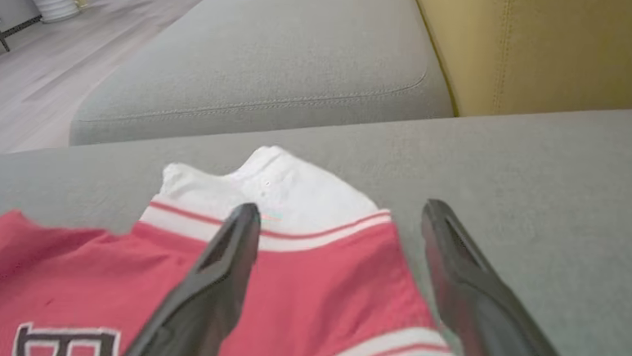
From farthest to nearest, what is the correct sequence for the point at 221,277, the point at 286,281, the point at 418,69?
1. the point at 418,69
2. the point at 286,281
3. the point at 221,277

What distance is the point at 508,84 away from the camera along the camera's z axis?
440 millimetres

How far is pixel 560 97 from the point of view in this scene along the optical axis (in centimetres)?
42.3

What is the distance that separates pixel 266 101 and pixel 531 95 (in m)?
0.317

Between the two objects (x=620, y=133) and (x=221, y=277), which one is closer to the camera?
(x=221, y=277)

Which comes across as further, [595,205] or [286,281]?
[595,205]

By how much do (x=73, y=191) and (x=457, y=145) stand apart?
1.019 feet

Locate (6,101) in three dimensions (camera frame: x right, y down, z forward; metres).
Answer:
(-1.316, -0.328, 1.751)

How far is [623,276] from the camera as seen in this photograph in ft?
0.619

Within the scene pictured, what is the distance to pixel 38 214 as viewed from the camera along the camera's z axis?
12.34 inches

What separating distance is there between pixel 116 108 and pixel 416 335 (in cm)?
54.6

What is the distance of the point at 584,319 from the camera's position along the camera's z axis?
174 mm

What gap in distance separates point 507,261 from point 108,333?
204 mm

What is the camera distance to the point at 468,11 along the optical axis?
1.548 feet

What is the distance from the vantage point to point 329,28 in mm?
643

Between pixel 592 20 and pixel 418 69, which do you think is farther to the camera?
pixel 418 69

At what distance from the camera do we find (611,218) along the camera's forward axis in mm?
221

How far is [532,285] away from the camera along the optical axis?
7.57 inches

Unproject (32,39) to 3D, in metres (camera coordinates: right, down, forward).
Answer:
(-1.862, -0.909, 2.698)

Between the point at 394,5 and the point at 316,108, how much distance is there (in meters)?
0.359

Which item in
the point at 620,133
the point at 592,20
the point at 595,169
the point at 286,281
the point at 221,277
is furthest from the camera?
the point at 592,20

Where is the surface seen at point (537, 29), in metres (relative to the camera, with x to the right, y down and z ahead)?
(0.222, -0.150, 0.393)

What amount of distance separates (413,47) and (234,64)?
0.262 meters
